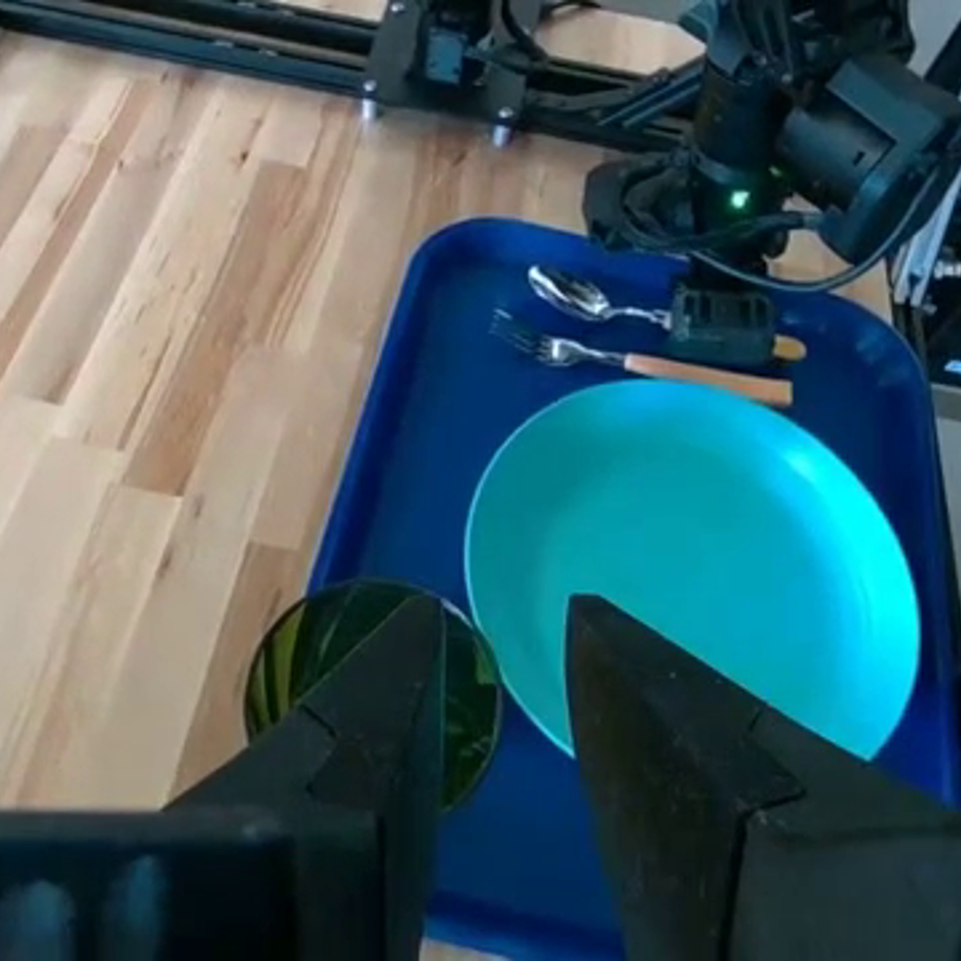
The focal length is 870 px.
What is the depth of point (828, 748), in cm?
6.7
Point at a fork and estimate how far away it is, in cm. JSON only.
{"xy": [556, 351], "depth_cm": 58.4}
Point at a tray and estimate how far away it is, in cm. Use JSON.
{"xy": [521, 906], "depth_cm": 42.1}
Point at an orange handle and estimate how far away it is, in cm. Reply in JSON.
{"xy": [770, 391], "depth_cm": 58.1}
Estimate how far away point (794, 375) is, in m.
0.601
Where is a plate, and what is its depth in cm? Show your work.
Location: (663, 503)
Edge pixels: (465, 563), (908, 571)
Size in the image = √((908 − 465)² + (571 − 563)²) = 443 px
Physical size ≈ 25.1 cm
Depth = focal length × physical size ÷ size in the image = 870 × 25.1 ÷ 443 = 49.3 cm
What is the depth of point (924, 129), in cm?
38.0
